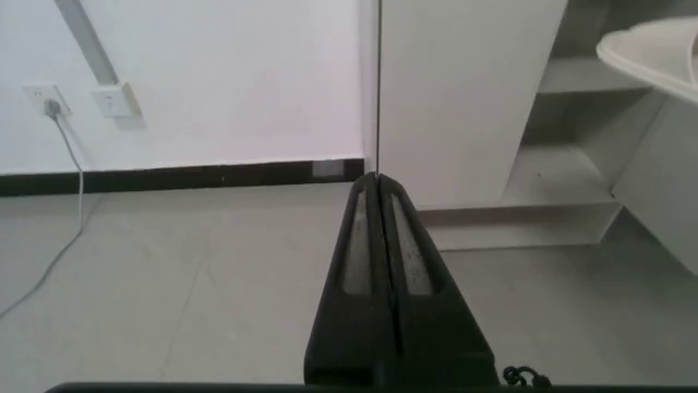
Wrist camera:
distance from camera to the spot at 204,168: 917 mm
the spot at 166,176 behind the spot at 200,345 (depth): 277 mm
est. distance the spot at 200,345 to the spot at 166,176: 475 mm
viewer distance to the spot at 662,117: 580 mm
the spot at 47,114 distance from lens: 806 mm
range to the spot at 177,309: 707 mm
